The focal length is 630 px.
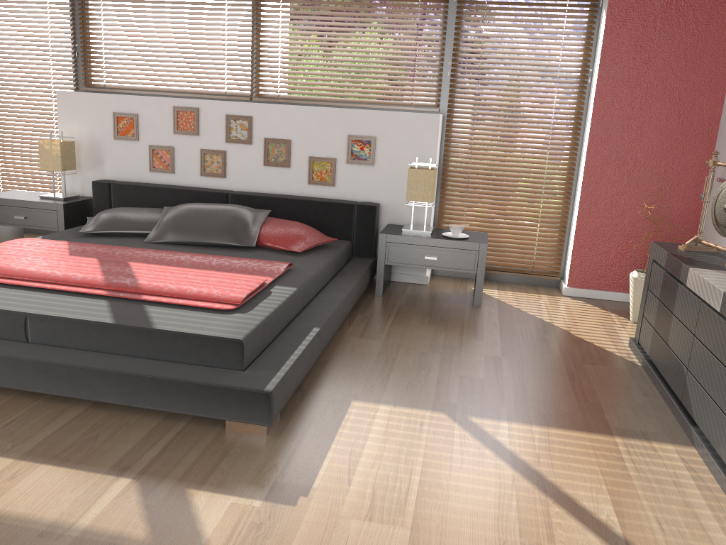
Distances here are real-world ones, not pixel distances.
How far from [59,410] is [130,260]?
1131 mm

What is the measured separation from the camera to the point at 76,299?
2.75 meters

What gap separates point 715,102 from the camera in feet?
13.3

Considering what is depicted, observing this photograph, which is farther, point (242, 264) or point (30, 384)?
point (242, 264)

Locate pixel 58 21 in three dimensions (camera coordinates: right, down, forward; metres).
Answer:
(-2.38, -1.96, 4.92)

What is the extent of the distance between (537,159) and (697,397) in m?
2.45

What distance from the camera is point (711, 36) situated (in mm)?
3973

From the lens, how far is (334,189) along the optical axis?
14.9 ft

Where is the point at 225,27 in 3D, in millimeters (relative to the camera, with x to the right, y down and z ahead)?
(-1042, -1851, 4750)

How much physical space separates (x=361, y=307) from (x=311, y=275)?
626 mm

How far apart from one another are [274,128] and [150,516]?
126 inches

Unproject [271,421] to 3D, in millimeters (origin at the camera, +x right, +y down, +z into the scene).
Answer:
(-332, 537, 2273)

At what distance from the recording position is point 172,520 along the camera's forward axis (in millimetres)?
1819

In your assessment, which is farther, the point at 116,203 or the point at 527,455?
the point at 116,203

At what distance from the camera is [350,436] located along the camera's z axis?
235 cm

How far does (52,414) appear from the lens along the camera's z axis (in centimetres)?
238

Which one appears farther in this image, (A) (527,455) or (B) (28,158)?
(B) (28,158)

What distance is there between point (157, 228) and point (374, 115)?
1652 millimetres

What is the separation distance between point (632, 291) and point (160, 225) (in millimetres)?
2998

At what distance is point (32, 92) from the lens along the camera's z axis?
16.9 ft

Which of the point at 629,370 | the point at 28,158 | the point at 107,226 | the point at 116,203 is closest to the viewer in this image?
the point at 629,370

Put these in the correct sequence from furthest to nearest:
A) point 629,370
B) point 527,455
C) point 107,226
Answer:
point 107,226 > point 629,370 > point 527,455

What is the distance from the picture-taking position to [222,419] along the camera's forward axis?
91.2 inches
